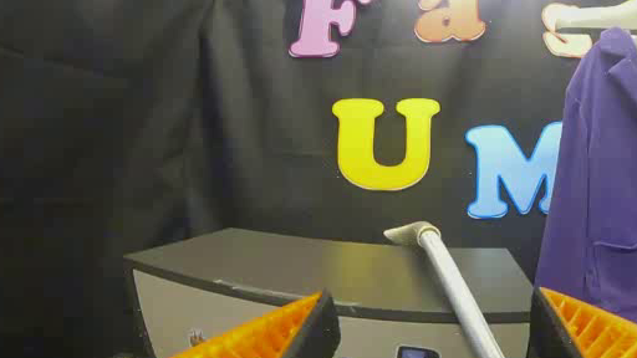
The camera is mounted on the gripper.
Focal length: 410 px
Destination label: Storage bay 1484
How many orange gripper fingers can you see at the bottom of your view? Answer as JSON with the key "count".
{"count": 2}

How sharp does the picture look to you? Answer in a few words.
Slightly soft, but clear enough.

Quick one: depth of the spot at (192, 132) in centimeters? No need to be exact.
124 cm

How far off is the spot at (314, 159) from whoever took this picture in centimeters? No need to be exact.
121 cm

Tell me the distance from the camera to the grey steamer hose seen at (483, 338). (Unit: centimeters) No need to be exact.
35 cm

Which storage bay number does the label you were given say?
The label says storage bay 1484.

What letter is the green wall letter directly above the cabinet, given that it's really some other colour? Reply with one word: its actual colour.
Yellow

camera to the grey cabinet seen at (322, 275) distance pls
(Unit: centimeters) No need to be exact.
55 cm

